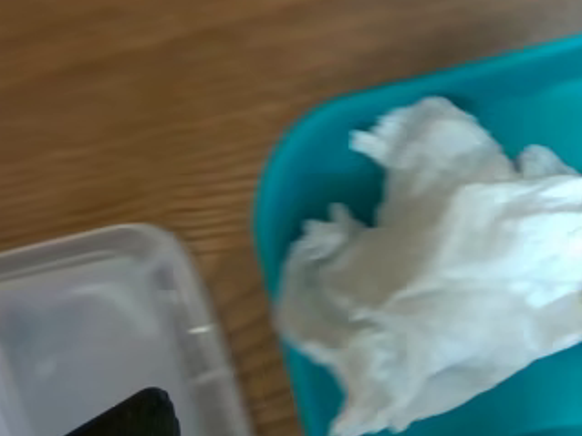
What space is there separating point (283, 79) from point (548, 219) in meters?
0.116

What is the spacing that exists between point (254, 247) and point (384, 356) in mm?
80

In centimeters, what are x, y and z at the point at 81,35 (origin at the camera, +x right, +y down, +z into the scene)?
(-8.3, -7.5, 26.1)

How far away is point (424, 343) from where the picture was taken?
0.611ft

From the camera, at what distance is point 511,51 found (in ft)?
0.621

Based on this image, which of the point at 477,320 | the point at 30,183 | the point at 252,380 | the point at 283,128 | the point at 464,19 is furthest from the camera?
the point at 30,183

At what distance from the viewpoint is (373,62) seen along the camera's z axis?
0.722 ft

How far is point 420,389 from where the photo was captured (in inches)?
7.64

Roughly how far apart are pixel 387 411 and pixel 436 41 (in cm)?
13.2

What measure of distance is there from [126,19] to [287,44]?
0.069 meters

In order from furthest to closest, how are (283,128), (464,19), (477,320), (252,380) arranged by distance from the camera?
(252,380), (283,128), (464,19), (477,320)

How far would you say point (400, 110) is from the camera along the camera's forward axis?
0.679ft

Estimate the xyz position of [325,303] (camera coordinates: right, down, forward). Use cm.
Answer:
(1.2, 2.9, 20.5)

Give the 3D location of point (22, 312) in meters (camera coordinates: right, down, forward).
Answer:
(-0.115, 0.042, 0.287)

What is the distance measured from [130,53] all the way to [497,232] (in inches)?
6.50

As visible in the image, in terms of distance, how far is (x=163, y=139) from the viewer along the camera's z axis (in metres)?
0.256

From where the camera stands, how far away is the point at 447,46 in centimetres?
20.9

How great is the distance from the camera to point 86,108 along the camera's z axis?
26.6cm

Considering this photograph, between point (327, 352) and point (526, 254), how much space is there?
0.072 meters

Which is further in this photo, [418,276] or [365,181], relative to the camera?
[365,181]

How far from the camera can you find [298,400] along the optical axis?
23.6 centimetres

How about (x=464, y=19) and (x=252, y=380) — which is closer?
(x=464, y=19)

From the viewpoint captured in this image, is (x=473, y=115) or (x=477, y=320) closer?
(x=477, y=320)
